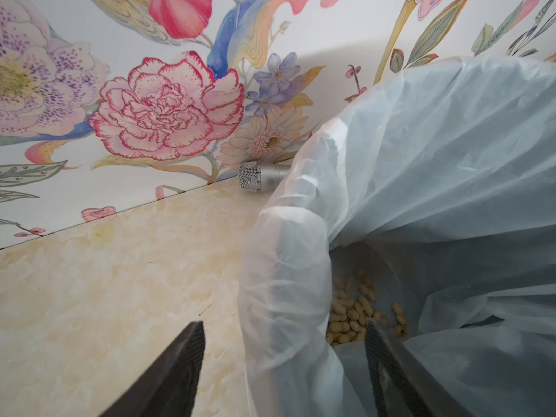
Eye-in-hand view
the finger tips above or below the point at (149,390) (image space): Above.
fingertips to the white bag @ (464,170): Right 133 mm, up 30 mm, forward 103 mm.
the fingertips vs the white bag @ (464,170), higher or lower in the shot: Lower.
